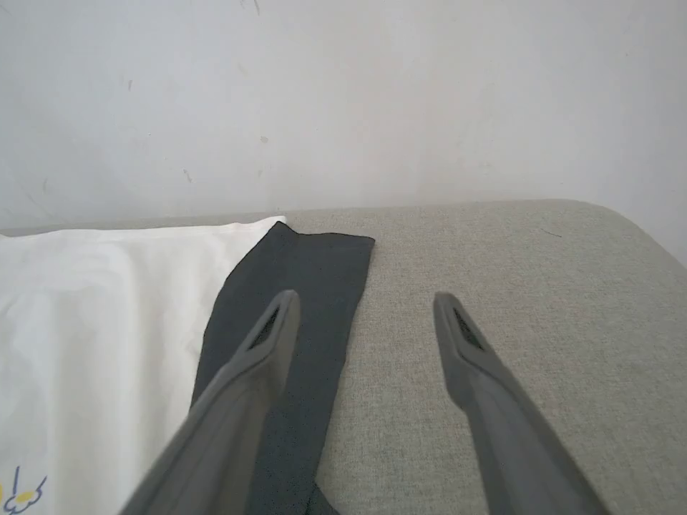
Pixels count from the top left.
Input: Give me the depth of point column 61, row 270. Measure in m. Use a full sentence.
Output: The distance between the lens and point column 61, row 270 is 0.335 meters.
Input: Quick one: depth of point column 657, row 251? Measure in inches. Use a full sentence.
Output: The distance between the lens and point column 657, row 251 is 12.8 inches.
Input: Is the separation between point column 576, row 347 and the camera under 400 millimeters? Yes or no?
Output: Yes
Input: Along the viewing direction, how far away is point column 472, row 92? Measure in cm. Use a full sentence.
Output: Relative to the camera, point column 472, row 92 sits at a depth of 43.7 centimeters.
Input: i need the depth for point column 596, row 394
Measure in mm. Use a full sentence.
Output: The depth of point column 596, row 394 is 206 millimeters.
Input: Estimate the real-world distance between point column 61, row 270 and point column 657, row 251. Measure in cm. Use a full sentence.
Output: The 3D distance between point column 61, row 270 and point column 657, row 251 comes to 57.2 centimeters.
